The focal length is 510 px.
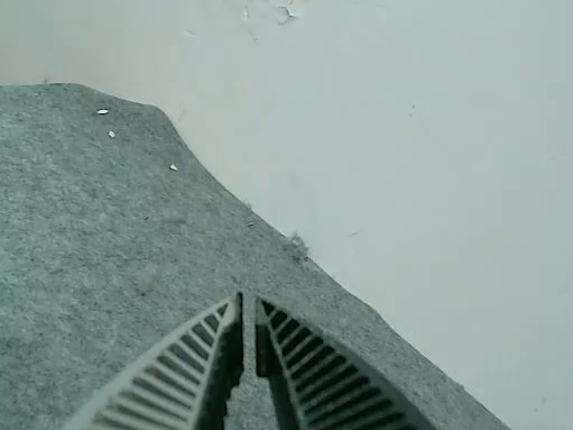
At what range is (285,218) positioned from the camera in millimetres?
547

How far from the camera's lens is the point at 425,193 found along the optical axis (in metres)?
0.478

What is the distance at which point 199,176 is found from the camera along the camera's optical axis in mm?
482

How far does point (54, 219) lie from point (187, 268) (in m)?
0.091

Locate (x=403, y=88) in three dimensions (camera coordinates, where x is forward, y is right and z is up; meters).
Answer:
(0.473, 0.108, 0.117)

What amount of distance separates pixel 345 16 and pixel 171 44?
19.7cm

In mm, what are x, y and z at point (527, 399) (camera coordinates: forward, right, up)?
(492, 239, -182)

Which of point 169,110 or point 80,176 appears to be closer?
point 80,176

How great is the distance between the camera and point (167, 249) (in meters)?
0.367

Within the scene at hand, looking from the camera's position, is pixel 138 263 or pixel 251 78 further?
pixel 251 78

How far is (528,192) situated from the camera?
1.446 feet

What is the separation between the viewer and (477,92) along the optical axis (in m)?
0.443

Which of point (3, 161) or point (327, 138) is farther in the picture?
point (327, 138)

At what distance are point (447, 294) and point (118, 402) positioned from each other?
0.450 metres

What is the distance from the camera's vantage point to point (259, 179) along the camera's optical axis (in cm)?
55.8

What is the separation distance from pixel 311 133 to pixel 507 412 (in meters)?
0.346

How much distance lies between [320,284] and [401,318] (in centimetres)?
11.2

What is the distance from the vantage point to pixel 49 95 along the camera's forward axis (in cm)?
45.7

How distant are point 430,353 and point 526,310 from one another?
106 millimetres

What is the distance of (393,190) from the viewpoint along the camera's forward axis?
0.492 metres

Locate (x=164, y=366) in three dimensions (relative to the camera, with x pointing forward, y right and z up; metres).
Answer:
(0.098, -0.024, -0.029)
